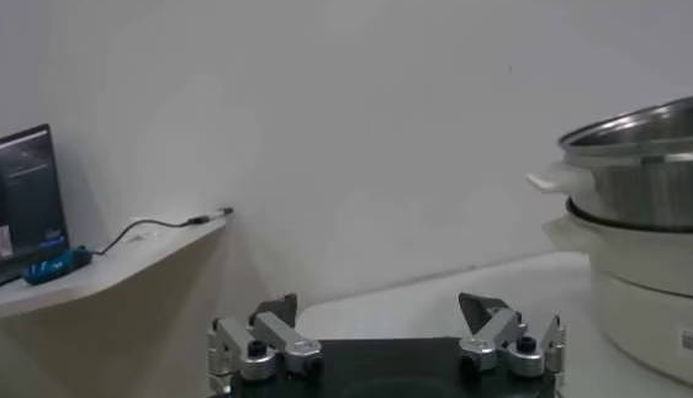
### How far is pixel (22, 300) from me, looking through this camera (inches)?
18.3 in

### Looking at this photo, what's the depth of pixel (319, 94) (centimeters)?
71.5 cm

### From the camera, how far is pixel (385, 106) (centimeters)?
70.3 cm

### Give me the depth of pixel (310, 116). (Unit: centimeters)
72.3 cm

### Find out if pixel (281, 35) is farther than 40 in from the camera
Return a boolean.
false

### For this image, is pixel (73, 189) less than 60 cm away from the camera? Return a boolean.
false

